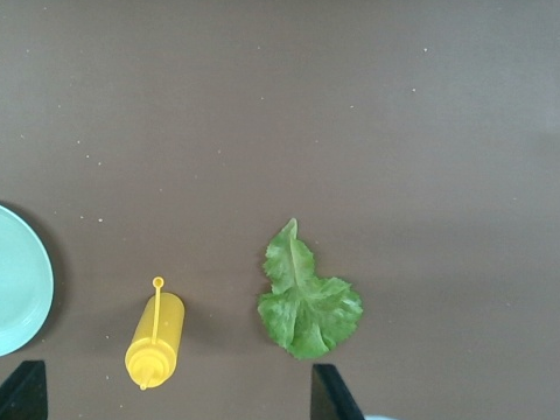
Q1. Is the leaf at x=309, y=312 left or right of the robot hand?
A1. Right, I think.

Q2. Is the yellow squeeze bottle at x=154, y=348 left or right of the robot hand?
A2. Left, I think.

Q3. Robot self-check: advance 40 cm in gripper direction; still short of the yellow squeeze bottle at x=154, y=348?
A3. No.

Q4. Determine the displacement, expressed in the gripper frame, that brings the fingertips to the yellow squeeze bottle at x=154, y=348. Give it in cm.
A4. It's 4.0 cm to the left, 9.4 cm down and 23.6 cm forward in the gripper's frame.

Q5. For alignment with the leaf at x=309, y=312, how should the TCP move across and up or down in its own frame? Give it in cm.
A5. To center the leaf at x=309, y=312 on the tool axis, the gripper moves 13.1 cm to the right and 10.7 cm down.

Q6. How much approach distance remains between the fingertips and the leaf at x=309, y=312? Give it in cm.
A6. 37.0 cm.

